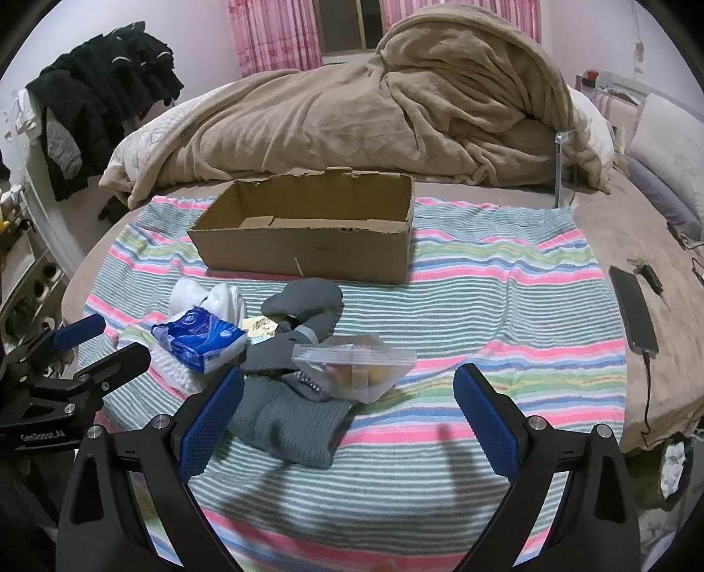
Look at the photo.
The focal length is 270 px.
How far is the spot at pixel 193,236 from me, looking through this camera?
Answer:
28.1 centimetres
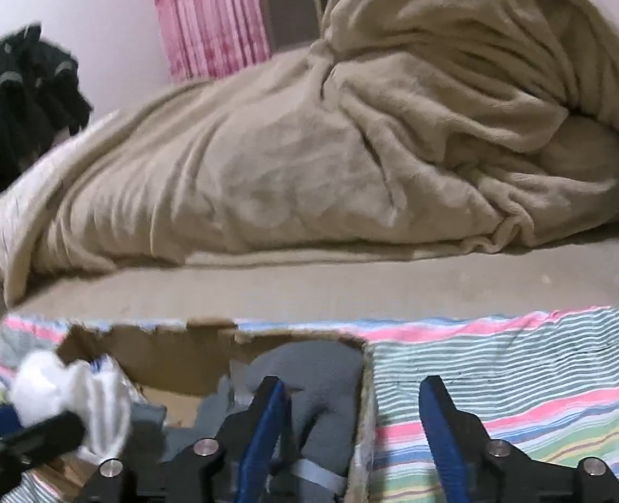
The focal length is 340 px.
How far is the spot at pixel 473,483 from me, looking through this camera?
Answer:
5.6 centimetres
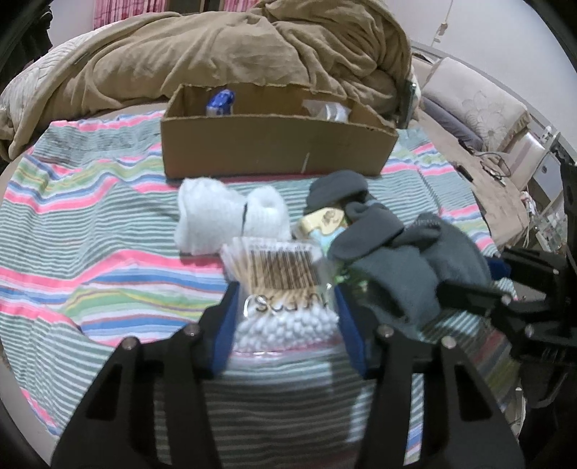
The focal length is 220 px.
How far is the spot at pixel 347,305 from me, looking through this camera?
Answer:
9.6 centimetres
